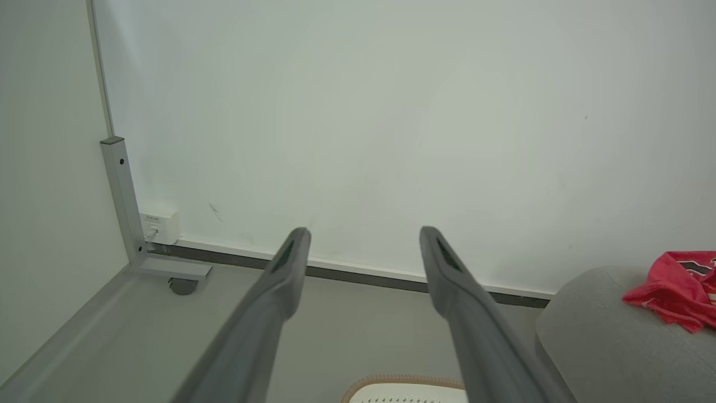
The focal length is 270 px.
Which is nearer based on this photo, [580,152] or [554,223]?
[580,152]

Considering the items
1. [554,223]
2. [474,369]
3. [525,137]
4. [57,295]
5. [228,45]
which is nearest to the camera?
[474,369]

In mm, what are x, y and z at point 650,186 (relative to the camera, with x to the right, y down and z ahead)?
(790, -74, 701)

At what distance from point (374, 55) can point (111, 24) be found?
0.566 metres

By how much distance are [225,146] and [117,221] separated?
289 millimetres

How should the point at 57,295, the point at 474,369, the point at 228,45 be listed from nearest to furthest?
the point at 474,369
the point at 57,295
the point at 228,45

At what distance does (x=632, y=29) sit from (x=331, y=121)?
2.216 feet

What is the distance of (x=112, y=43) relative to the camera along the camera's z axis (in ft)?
1.841

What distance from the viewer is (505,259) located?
32.15 inches

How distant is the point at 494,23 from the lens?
0.544m

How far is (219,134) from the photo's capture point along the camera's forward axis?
651 mm

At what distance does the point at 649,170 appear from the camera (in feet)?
2.235

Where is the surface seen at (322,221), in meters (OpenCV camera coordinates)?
(-0.100, 0.022, 0.757)

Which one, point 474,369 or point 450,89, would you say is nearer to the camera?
point 474,369

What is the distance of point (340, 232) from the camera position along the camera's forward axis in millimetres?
775

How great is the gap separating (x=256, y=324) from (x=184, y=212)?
2.680 ft

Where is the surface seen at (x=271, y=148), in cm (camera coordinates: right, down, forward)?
(-21.4, -15.9, 66.5)

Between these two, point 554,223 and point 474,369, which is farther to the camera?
point 554,223

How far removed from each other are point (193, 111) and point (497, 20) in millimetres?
692

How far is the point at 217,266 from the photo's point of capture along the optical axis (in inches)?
31.46

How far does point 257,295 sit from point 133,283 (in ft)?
2.758

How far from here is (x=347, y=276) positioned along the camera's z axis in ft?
2.754

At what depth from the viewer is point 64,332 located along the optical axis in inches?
19.18
